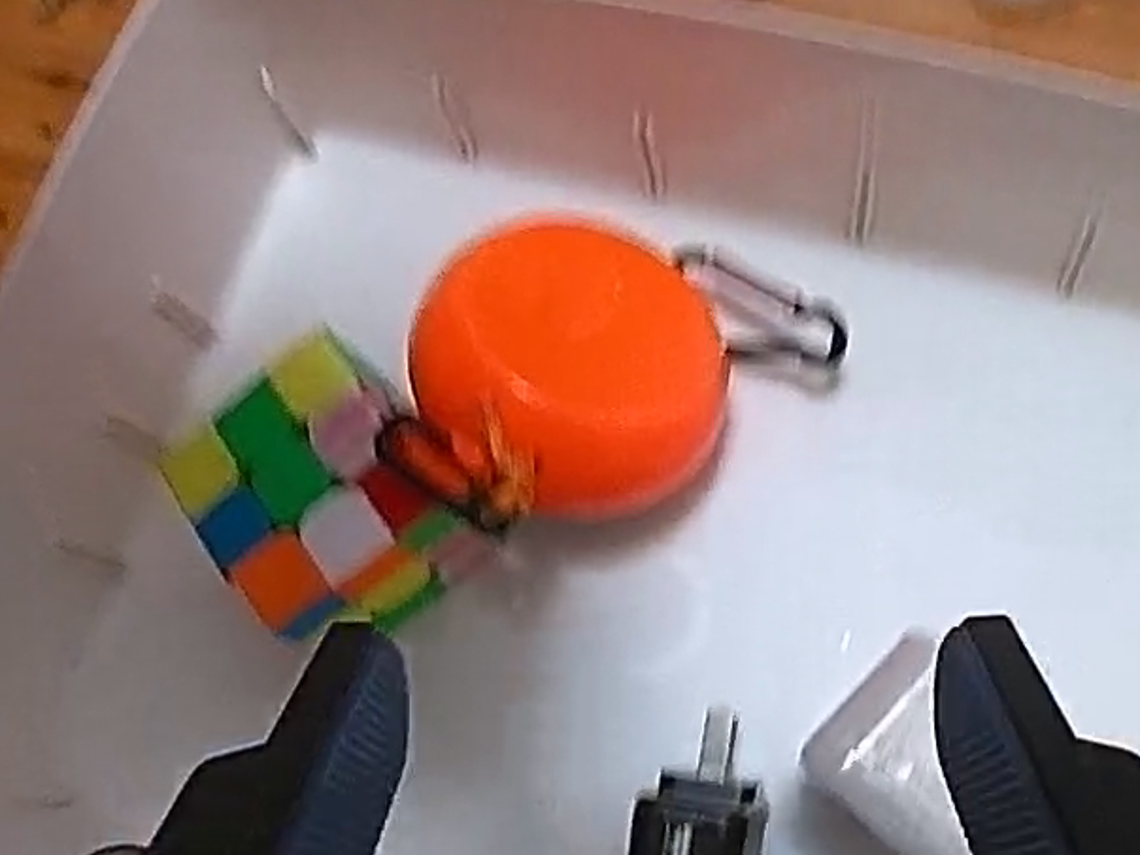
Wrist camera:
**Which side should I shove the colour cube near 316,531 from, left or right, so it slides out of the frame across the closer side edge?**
right

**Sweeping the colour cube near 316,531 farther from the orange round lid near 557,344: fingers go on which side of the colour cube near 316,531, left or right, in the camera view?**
right

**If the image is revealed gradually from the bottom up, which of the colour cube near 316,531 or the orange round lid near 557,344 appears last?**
the orange round lid

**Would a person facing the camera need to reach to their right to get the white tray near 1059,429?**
no

